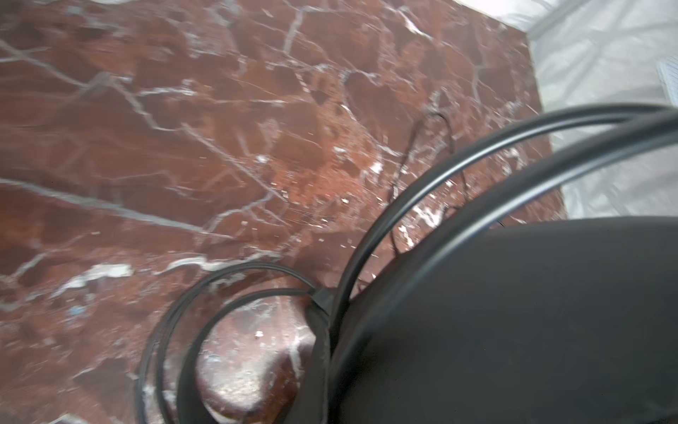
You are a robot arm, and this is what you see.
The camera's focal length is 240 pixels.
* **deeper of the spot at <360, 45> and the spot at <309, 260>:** The spot at <360, 45>
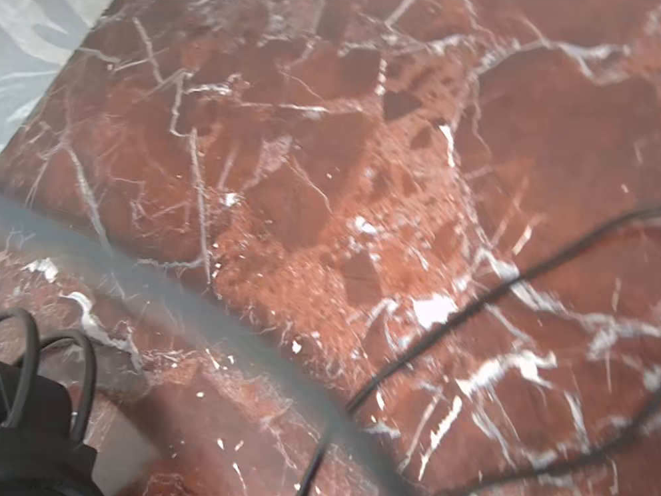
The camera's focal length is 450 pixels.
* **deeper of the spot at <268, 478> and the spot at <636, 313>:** The spot at <268, 478>
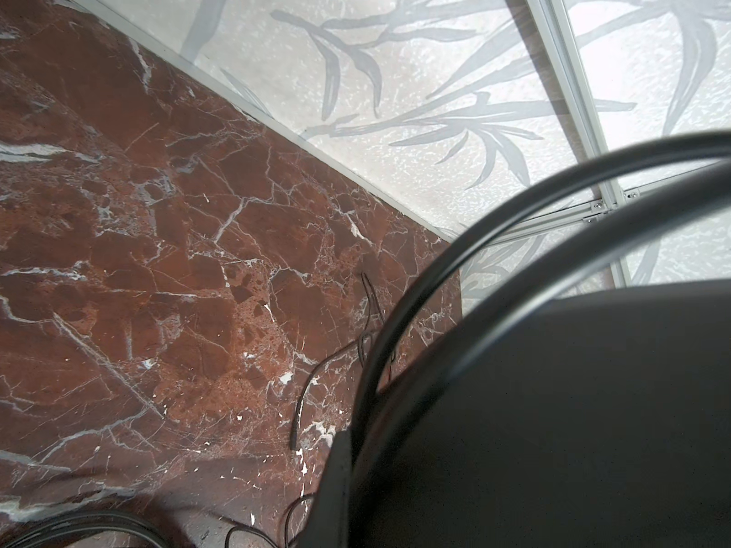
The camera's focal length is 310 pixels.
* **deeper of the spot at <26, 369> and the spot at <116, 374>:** The spot at <116, 374>
